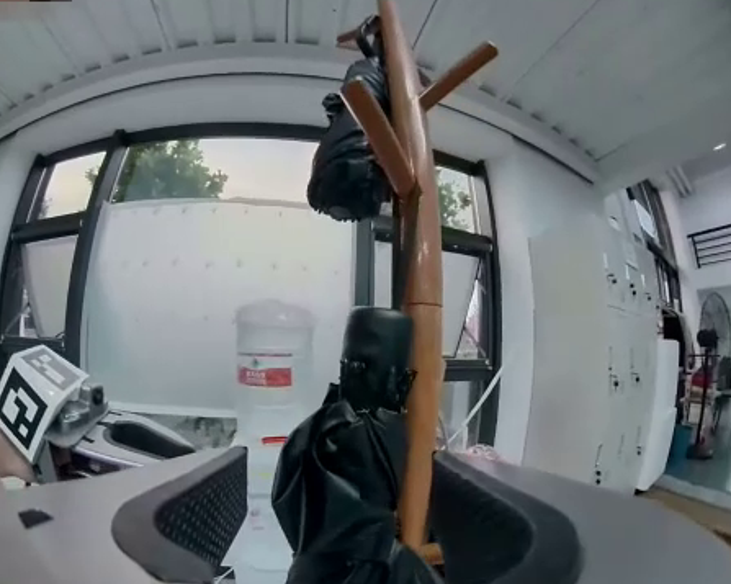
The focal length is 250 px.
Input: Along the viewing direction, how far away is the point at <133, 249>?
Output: about 1.103 m
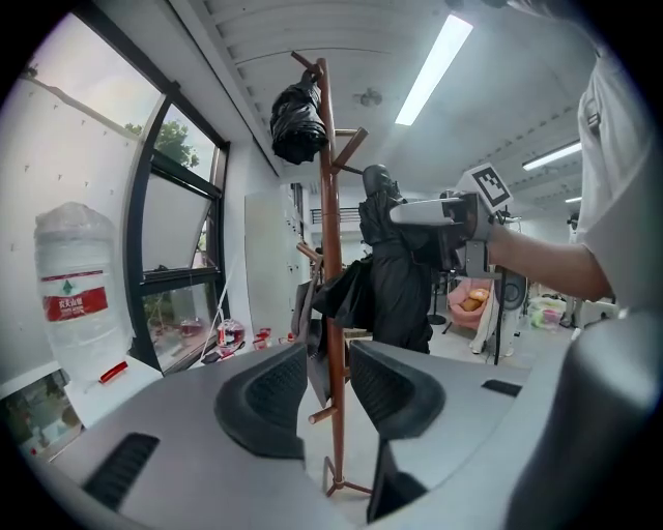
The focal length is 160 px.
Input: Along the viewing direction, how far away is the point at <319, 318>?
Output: about 0.309 m
